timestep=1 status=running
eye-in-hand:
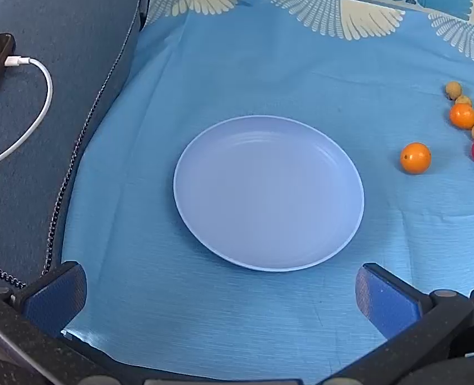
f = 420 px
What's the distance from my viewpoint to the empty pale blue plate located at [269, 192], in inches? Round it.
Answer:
17 in
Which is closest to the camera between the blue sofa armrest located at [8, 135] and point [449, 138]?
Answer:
The blue sofa armrest located at [8, 135]
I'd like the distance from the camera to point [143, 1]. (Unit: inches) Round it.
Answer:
24 in
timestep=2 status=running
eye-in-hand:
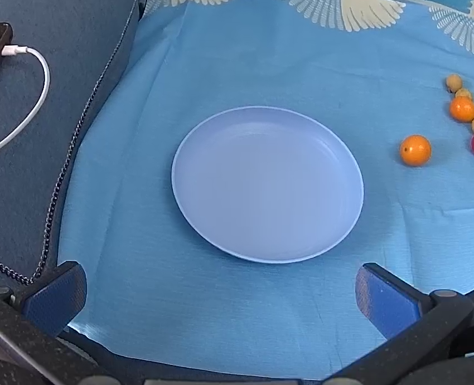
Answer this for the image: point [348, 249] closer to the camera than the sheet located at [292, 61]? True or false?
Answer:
True
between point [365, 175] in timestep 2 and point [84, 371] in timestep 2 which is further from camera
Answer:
Point [365, 175] in timestep 2
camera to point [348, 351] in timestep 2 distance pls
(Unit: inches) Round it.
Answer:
13 in
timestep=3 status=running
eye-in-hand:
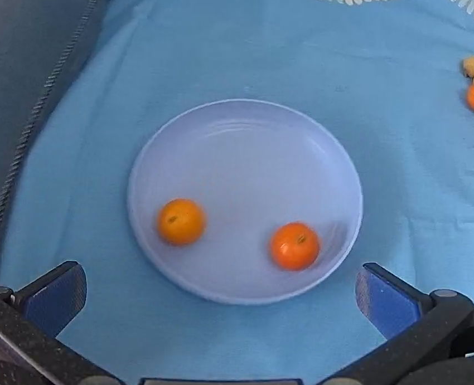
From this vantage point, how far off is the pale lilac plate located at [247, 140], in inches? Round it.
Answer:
15 in
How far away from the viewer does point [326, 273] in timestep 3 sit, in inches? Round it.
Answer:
12 in
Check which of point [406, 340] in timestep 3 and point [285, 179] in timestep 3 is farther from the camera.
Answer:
Point [285, 179] in timestep 3
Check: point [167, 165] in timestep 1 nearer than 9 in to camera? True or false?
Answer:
False
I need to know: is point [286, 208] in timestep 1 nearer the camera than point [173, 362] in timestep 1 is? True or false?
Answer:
False
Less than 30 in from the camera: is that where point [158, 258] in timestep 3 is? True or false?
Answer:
True
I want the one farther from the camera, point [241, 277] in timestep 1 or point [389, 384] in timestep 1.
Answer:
Point [241, 277] in timestep 1
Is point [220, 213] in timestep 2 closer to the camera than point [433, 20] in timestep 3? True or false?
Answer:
True
